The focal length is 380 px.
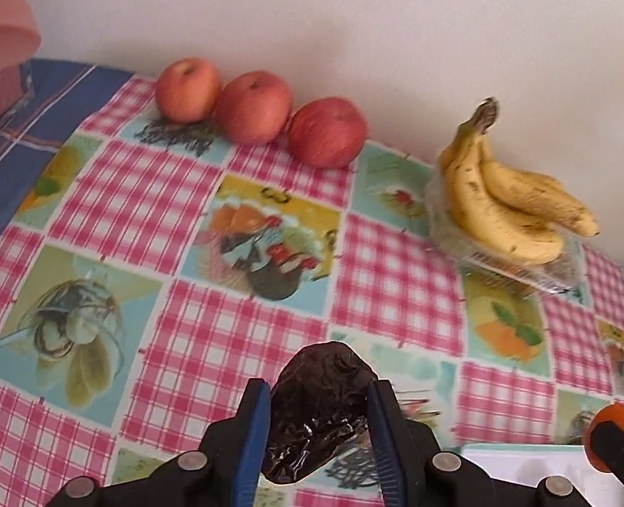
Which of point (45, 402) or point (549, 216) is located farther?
point (549, 216)

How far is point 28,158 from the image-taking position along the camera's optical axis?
0.298 metres

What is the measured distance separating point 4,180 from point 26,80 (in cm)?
15.1

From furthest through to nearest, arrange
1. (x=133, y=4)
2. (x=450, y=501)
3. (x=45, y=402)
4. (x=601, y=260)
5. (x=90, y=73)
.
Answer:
(x=601, y=260)
(x=90, y=73)
(x=133, y=4)
(x=45, y=402)
(x=450, y=501)

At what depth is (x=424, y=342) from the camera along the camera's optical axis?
0.986ft

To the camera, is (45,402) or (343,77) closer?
(45,402)

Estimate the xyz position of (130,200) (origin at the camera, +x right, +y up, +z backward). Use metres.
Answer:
(-0.154, 0.048, -0.298)

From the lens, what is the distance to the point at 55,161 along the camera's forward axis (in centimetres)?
30.0

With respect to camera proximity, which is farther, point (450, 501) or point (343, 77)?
point (343, 77)

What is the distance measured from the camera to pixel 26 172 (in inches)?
11.36

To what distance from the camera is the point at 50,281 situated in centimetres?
24.3

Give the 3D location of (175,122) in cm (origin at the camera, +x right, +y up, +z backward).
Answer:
(-14.5, 14.3, -37.2)

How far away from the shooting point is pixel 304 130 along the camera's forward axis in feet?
1.159

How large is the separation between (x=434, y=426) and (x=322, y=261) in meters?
0.165

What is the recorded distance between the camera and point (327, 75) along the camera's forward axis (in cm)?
39.5

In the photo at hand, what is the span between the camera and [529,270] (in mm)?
320

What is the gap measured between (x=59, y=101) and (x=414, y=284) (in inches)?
17.47

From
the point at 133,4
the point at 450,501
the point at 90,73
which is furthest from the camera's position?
the point at 90,73

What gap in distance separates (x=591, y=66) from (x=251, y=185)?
15.53 inches

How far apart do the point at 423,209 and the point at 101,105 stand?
381 millimetres

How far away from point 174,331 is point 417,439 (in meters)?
0.212

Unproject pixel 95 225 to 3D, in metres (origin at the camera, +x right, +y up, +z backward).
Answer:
(-0.178, 0.027, -0.278)

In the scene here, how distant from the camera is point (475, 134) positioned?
31.1 centimetres
